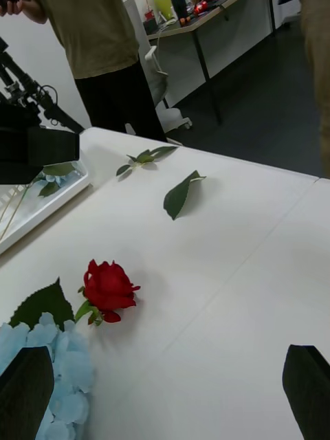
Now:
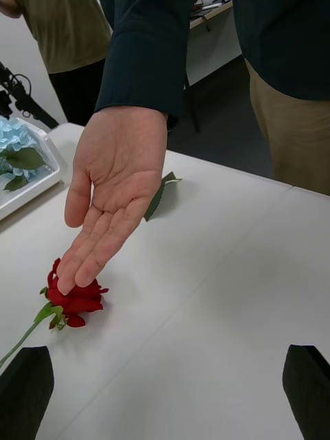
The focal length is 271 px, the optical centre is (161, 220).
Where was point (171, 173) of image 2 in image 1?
[195, 172]
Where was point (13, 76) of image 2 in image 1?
[41, 88]
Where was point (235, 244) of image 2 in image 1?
[262, 239]
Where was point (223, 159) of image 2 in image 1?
[248, 150]
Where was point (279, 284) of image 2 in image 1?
[308, 277]
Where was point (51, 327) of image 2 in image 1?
[89, 323]
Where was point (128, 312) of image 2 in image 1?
[159, 308]
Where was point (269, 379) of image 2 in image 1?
hidden
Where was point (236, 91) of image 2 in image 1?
[258, 79]
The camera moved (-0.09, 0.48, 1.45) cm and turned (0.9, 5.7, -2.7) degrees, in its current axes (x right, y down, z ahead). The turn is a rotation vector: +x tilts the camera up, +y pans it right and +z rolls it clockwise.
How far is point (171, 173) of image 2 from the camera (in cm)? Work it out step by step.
Match in image 1: (195, 172)
Lens distortion: small
Without the rotation = (195, 172) rotated by (-0.9, -5.7, 2.7) degrees = (170, 178)
Disparity in y = 178 − 173 = 5 px, too small to triangulate
Depth ≈ 47.9 cm
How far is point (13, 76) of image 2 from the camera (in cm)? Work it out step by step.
Match in image 1: (41, 88)
Lens distortion: small
Without the rotation = (41, 88) rotated by (-0.9, -5.7, 2.7) degrees = (15, 80)
Disparity in y = 80 − 76 = 4 px, too small to triangulate
Depth ≈ 85.5 cm
